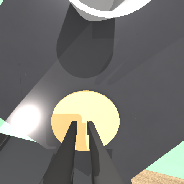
camera to the coaster at [83, 112] distance pls
No need to be exact. Spell it out. -> Nineteen centimetres
I want to know how far point [56, 94] is from point [100, 89]. No need to be exact. Spell it out. -> Six centimetres
Point [32, 144] vs point [56, 94]: is the first one nearer the camera? -> No
How far do you reckon the coaster at [83, 112] is from point [111, 79]? No need to be exact. Spell it out. -> Six centimetres
Which lies at a shorter distance from the camera: point [149, 156] or point [16, 42]? -> Point [16, 42]
Say the depth of point [100, 89]. No need to be exact. Spell it out. -> Nineteen centimetres
